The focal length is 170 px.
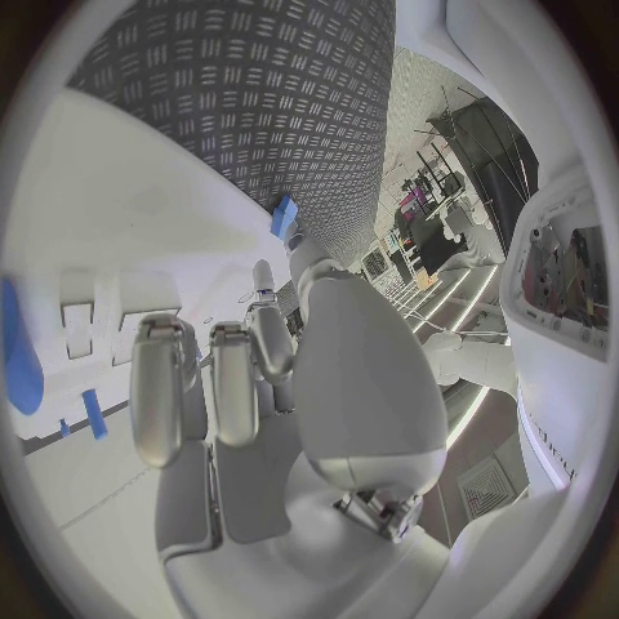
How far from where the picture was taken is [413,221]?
1995 millimetres

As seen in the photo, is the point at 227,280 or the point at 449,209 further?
the point at 449,209

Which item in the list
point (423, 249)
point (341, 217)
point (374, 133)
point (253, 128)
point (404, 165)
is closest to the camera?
point (253, 128)

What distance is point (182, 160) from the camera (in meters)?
0.058

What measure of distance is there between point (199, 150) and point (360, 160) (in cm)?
13.3

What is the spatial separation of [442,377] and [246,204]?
1.748 feet

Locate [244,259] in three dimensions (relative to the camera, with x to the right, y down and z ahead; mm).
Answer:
(-55, -38, 156)

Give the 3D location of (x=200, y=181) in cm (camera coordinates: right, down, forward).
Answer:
(-5.4, -5.4, 7.2)

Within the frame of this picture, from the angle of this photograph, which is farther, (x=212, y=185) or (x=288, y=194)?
(x=288, y=194)

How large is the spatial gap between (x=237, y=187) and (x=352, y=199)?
0.145m

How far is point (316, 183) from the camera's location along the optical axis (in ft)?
0.438

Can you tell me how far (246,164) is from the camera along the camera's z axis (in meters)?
0.084

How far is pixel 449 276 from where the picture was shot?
2878 millimetres

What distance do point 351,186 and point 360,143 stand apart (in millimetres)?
49

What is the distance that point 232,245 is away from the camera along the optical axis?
0.428ft

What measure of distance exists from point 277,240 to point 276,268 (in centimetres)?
5.2

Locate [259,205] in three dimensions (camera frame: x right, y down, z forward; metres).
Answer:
(-0.032, -0.063, 0.120)

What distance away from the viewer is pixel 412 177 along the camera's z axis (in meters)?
1.640

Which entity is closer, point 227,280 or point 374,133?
point 374,133

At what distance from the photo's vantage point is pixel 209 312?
7.49 inches

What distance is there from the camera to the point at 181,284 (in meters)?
0.121

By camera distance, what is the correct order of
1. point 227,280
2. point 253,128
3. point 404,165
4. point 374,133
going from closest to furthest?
point 253,128 < point 374,133 < point 227,280 < point 404,165

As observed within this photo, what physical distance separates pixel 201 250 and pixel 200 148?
2.46 inches
